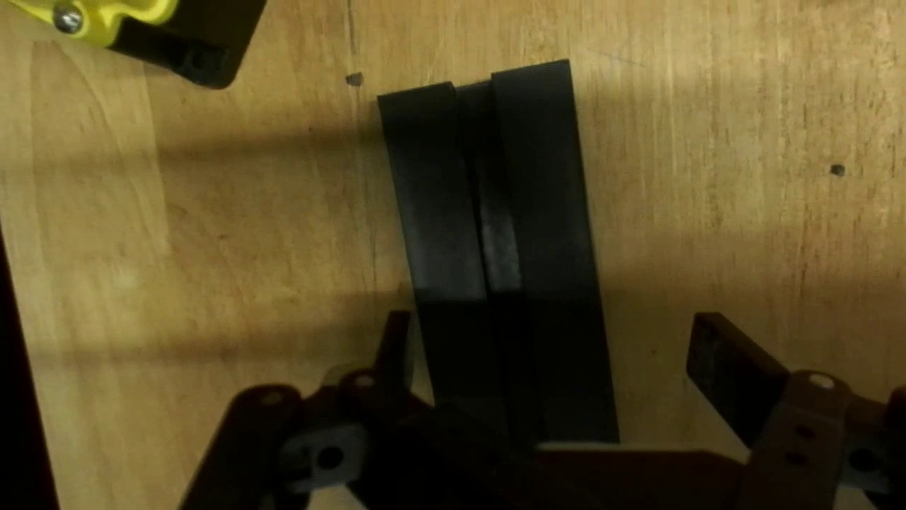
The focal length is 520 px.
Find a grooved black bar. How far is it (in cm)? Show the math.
Position in the image: (420, 115)
Opposite edges: (410, 270), (481, 257)
Span in pixels = √((481 - 410)² + (270 - 257)²) = 72 px
Physical span ≈ 2.5 cm
Distance = focal length · physical span / span in pixels = 520 · 2.5 / 72 = 18.1 cm
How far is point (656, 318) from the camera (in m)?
0.191
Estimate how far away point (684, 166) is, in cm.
18.2
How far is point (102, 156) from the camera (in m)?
0.200
